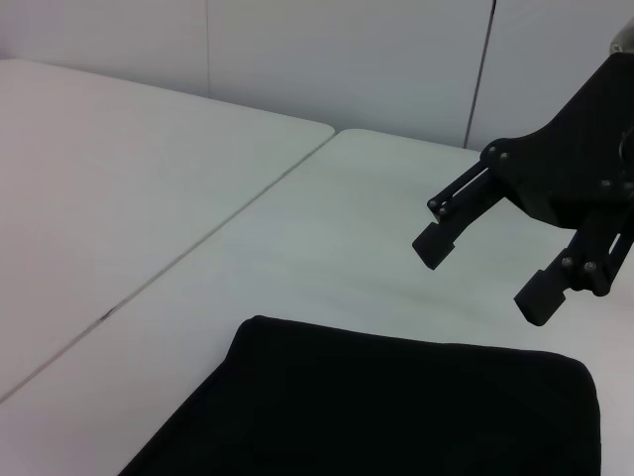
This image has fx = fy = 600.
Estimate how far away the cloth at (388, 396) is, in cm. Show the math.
Actual size ≈ 25.2 cm
Edge pixels: (191, 396), (595, 396)
Apparent size = 595 - 191 = 404 px
Distance = focal length * actual size / apparent size = 600 * 25.2 / 404 = 37.4 cm
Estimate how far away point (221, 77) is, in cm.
88.7
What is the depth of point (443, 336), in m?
0.443
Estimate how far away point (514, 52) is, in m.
0.719
